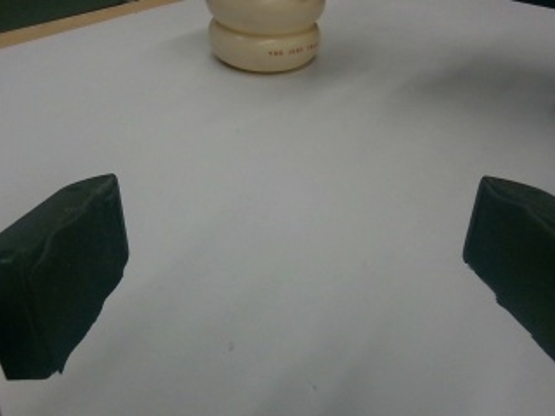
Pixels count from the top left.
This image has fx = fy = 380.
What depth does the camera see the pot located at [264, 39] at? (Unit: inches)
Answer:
approx. 12.2 inches
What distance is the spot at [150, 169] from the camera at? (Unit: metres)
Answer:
approx. 0.235 metres
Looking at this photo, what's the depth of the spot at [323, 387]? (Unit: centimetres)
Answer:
approx. 14.6 centimetres
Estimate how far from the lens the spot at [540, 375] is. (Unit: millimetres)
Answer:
approx. 154 millimetres
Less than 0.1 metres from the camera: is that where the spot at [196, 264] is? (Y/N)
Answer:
N
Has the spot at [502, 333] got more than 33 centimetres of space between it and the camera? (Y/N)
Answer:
N
